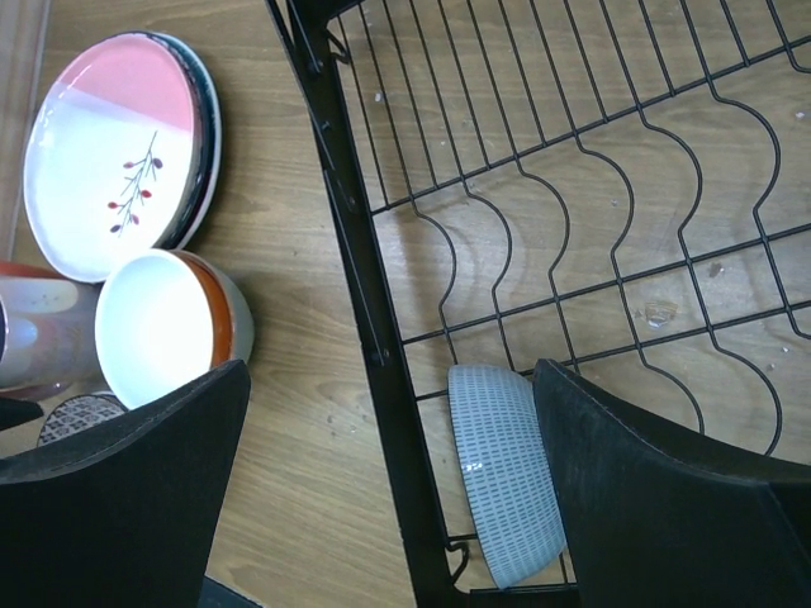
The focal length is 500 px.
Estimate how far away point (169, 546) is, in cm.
10.0
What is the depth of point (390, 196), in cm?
35.7
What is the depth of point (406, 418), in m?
0.296
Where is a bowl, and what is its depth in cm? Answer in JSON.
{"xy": [494, 414], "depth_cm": 22.1}
